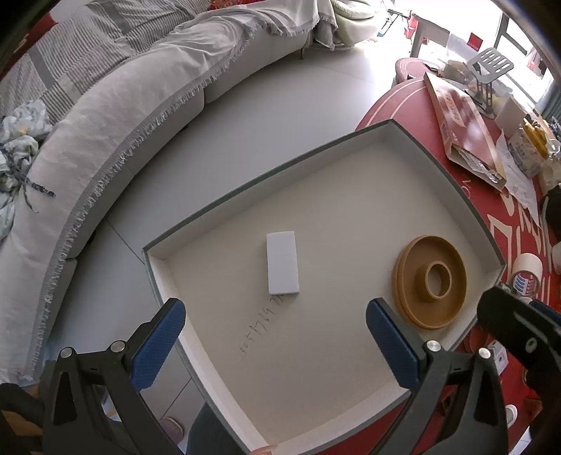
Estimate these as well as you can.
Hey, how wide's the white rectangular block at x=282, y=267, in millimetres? 23 millimetres
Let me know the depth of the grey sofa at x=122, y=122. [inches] 16.6 inches
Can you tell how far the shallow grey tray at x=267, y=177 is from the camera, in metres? 0.171 metres
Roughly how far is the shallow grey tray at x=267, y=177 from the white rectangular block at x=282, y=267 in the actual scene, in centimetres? 7.4 centimetres
